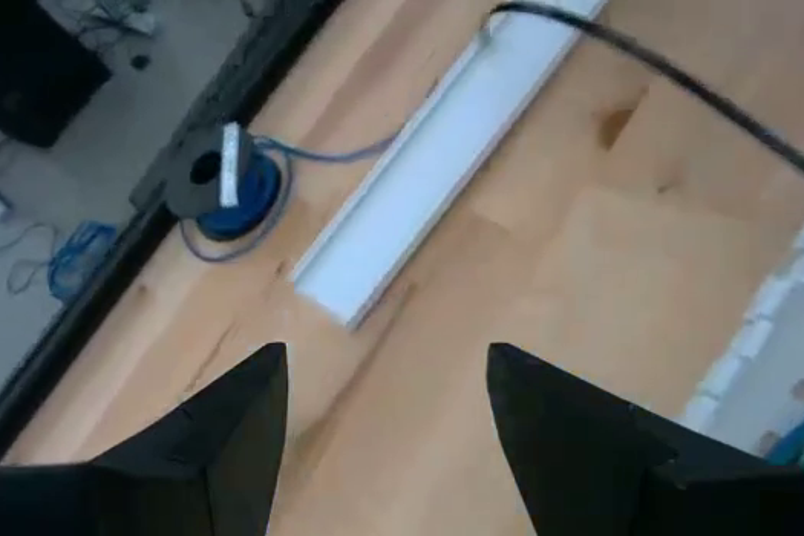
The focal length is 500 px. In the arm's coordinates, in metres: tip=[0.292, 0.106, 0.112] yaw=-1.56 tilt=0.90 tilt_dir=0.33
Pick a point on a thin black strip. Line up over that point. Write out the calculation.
Thin black strip: pixel (270, 48)
Where the gripper would land: (481, 452)
Error right in the picture ≈ -0.114 m
Error up in the picture ≈ 0.293 m
Picture right, in the arm's axes = (cos(yaw), sin(yaw)) = (cos(-1.56), sin(-1.56)) = (0.011, -1.000)
Picture up, in the arm's axes = (-sin(yaw), cos(yaw)) = (1.000, 0.011)
Move = error right · picture right + error up · picture up = -0.114 · (0.011, -1.000) + 0.293 · (1.000, 0.011) = (0.292, 0.117) m
New position = tip + move = (0.292, 0.106) + (0.292, 0.117) = (0.584, 0.223) m
Length of the move = √(0.292² + 0.117²) = 0.315 m
Lined up before the move (within 0.02 m)? 0.315 ≥ 0.02, so no
